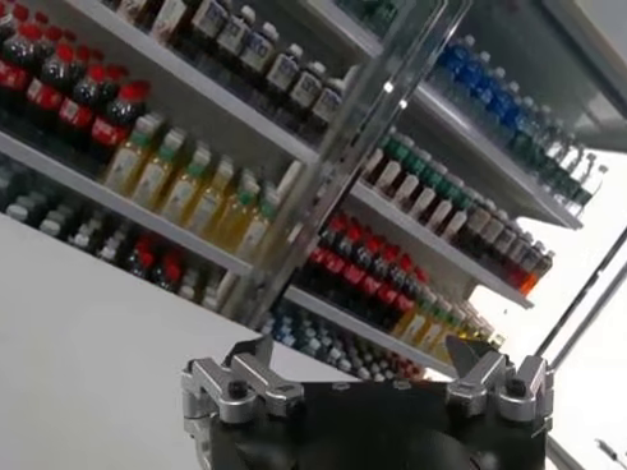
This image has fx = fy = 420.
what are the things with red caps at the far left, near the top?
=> bottles of dark soda
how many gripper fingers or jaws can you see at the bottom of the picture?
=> there are two, one on the left and one on the right.
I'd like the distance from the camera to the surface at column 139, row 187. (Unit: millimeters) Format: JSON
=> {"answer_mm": 1060}
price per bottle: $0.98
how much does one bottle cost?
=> $0.98
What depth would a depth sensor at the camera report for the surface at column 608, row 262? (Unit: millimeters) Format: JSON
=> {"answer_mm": 1365}
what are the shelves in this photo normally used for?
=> they're used to hold and display drinks.
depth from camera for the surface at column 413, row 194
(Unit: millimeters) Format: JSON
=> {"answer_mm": 1303}
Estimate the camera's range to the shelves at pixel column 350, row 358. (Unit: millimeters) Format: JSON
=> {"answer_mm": 1424}
